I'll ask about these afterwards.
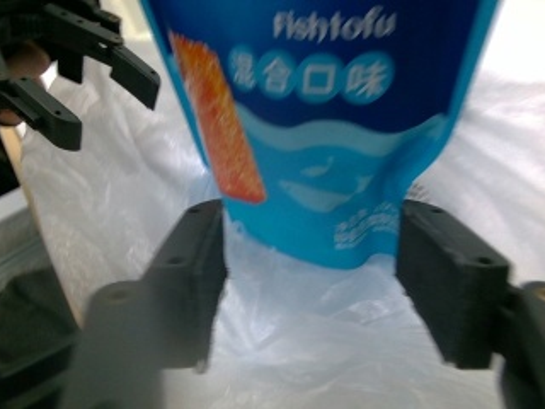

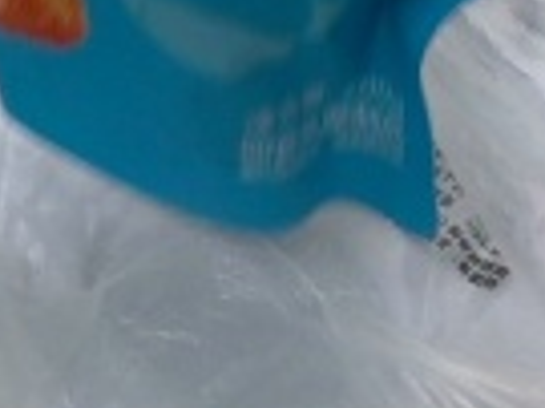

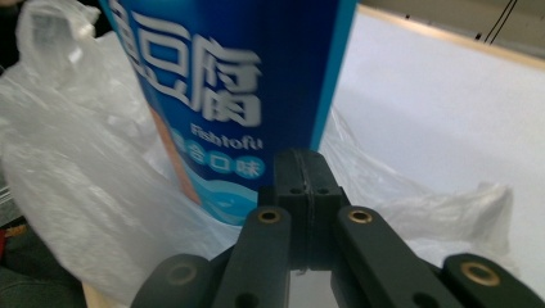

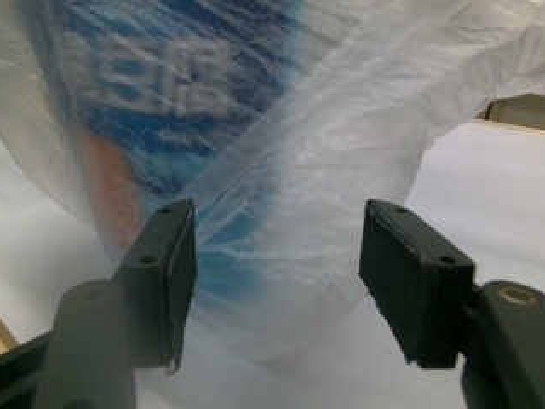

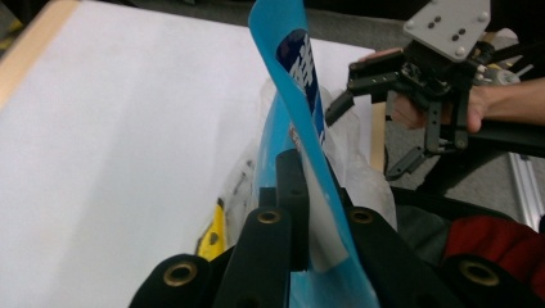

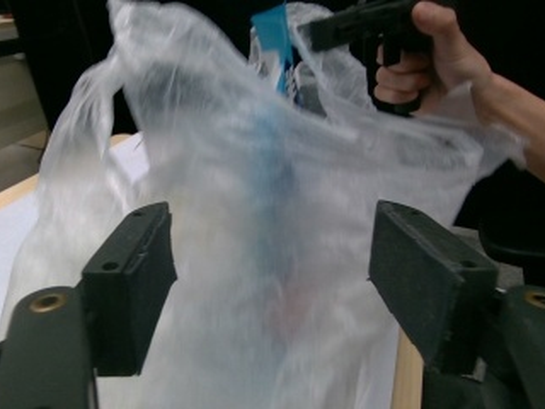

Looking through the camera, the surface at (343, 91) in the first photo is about 0.121 metres away.
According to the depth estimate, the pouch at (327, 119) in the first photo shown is 0.129 metres from the camera.
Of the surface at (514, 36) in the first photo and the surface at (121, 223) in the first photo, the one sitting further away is the surface at (514, 36) in the first photo.
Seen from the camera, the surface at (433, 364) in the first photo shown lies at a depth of 0.146 metres.
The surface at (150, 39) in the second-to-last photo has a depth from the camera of 0.440 metres.
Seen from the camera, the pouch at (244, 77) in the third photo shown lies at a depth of 0.106 metres.
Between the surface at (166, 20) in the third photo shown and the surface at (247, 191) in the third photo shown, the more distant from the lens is the surface at (247, 191) in the third photo shown.
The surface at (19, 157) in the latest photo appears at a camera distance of 1.921 metres.
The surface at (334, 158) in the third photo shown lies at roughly 0.271 metres from the camera.
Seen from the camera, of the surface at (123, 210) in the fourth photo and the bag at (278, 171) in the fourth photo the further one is the surface at (123, 210) in the fourth photo.
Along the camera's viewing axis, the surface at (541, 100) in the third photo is 0.303 metres out.
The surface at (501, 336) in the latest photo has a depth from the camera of 0.067 metres.
